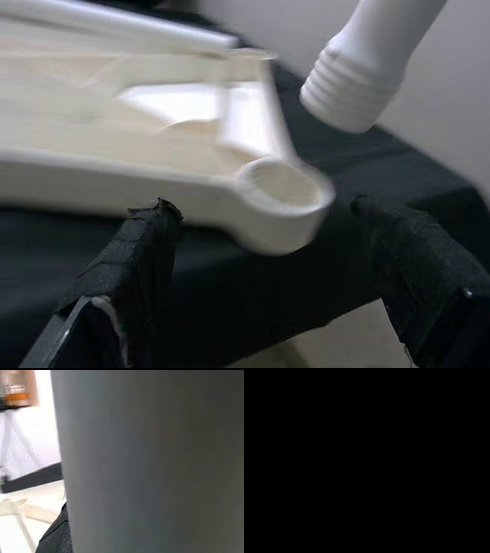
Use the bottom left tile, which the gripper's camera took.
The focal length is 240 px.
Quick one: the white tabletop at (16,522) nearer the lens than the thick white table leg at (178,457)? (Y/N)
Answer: N
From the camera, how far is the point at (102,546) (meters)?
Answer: 0.055 meters
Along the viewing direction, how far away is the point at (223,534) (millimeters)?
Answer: 50 millimeters
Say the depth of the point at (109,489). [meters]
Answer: 0.050 meters
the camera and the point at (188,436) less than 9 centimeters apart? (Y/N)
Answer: Y
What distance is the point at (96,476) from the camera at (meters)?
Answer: 0.050 meters
